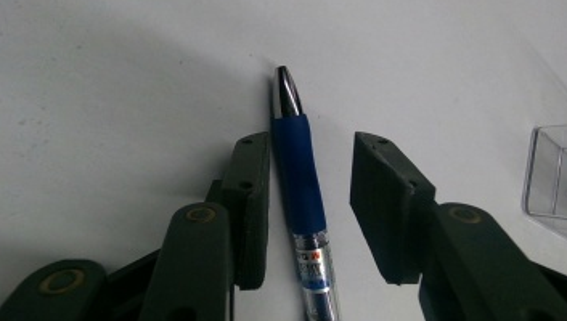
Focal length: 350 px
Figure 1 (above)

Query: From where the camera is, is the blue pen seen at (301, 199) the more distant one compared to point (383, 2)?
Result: no
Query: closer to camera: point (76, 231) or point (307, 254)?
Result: point (76, 231)
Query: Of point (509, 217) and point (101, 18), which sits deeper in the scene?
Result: point (509, 217)
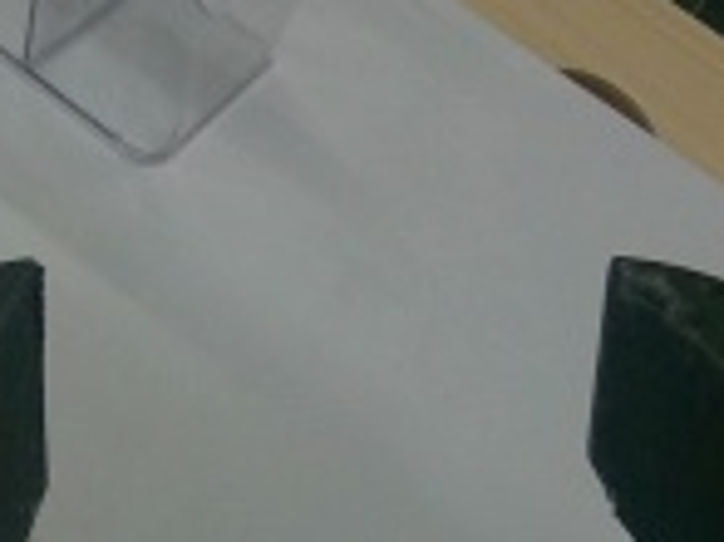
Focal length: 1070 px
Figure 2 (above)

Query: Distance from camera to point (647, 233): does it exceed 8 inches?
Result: yes
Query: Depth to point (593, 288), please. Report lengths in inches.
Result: 11.7 inches
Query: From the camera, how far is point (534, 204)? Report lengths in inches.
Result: 12.0 inches
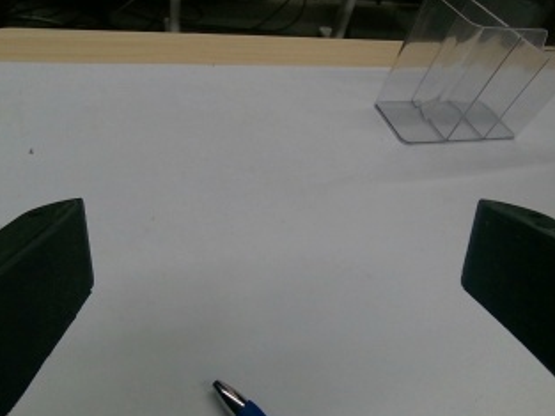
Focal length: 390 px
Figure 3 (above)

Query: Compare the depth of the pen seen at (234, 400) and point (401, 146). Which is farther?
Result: point (401, 146)
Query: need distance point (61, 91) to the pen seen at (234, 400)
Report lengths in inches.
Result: 10.1 inches
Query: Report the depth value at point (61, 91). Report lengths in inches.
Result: 11.2 inches
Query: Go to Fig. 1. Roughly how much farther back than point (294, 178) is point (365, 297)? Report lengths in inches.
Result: 1.1 inches
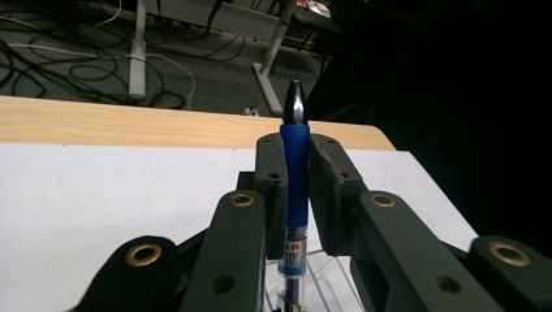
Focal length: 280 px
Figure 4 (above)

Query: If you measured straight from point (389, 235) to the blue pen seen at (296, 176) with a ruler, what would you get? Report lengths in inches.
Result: 1.9 inches
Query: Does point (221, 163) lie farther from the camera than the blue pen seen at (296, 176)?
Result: yes
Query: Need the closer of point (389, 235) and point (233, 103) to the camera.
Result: point (389, 235)
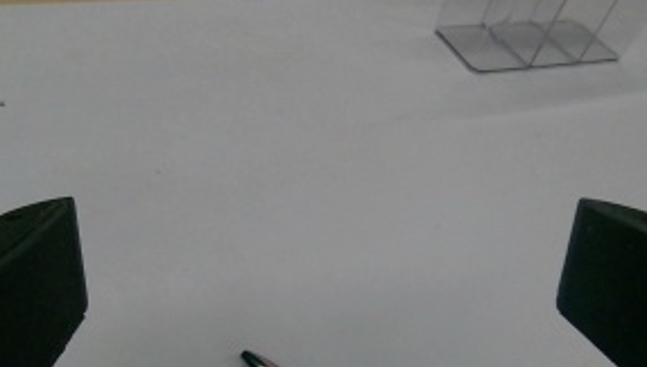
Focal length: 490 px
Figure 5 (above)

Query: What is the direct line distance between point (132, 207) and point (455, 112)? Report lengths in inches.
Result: 7.6 inches
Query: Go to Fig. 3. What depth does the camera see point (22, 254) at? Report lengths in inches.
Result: 2.5 inches
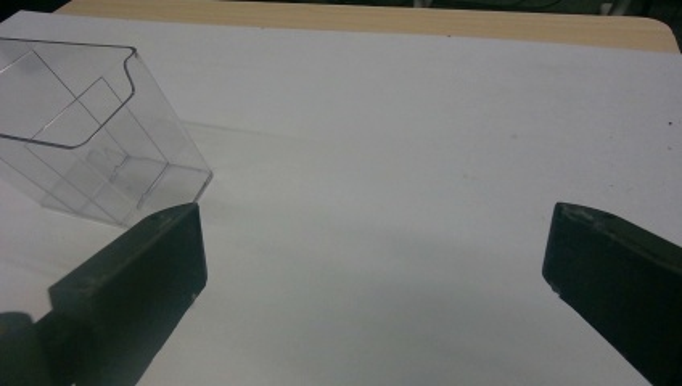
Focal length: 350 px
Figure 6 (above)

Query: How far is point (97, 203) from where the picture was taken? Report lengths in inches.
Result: 8.4 inches
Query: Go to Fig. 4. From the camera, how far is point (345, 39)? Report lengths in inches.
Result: 50.8 inches
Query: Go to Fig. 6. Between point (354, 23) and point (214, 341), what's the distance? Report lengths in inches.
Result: 14.2 inches
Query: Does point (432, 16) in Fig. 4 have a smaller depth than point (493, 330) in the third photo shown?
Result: no
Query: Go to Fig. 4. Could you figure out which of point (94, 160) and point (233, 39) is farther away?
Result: point (233, 39)
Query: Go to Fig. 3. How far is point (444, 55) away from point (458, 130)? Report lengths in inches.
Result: 2.9 inches
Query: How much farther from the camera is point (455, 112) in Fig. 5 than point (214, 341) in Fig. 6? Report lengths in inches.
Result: 4.4 inches
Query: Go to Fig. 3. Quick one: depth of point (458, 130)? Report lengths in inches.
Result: 14.0 inches
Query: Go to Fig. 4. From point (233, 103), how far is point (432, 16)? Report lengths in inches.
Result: 39.5 inches
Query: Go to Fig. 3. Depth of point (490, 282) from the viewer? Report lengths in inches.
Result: 3.6 inches
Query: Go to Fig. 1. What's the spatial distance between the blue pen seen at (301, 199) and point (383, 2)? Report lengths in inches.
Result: 3.8 inches
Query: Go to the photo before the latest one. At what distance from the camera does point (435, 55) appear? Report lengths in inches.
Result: 13.5 inches
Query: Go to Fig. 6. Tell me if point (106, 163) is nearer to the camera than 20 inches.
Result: yes
